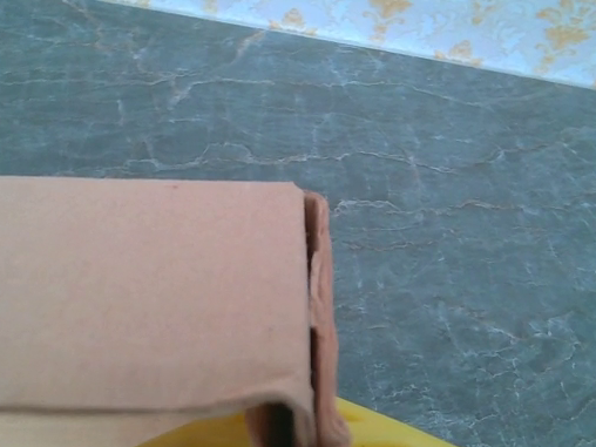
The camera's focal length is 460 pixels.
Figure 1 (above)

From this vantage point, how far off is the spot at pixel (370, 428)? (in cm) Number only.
7
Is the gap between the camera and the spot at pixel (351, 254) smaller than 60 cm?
yes
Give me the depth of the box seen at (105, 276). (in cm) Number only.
7
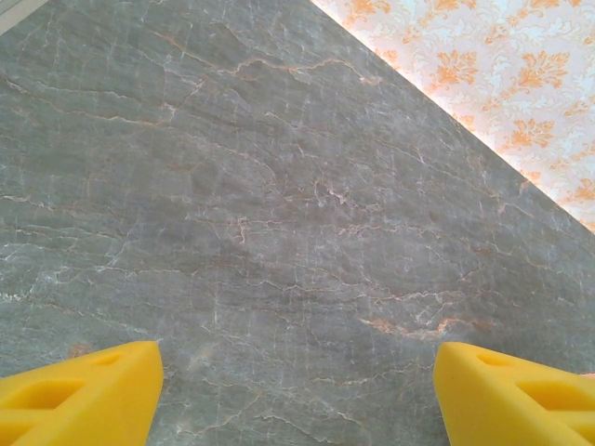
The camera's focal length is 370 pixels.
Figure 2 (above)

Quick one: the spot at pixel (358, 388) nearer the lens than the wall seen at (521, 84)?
yes
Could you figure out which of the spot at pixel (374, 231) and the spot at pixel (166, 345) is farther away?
spot at pixel (374, 231)
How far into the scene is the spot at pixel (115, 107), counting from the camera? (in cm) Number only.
29
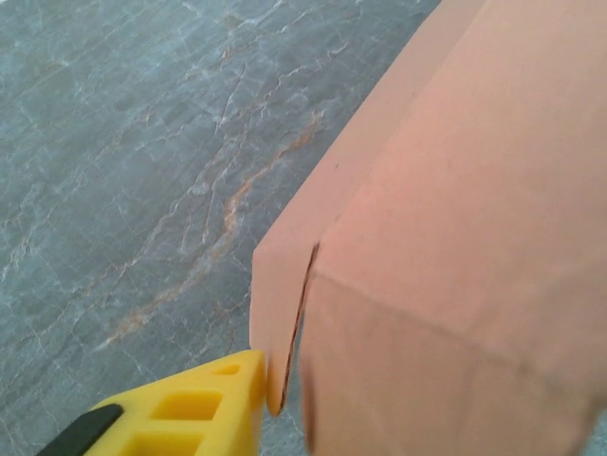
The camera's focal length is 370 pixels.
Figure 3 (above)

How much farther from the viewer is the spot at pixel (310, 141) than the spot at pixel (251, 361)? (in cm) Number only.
13
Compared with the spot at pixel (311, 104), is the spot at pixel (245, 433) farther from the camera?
no
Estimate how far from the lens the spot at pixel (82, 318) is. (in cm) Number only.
20
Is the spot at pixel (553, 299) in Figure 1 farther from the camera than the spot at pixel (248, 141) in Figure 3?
yes
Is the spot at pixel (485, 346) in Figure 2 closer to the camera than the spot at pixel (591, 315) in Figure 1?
no
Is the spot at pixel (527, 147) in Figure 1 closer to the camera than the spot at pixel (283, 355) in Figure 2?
no
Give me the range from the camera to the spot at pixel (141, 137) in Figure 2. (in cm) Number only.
29
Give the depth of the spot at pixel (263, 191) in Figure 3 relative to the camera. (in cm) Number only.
21
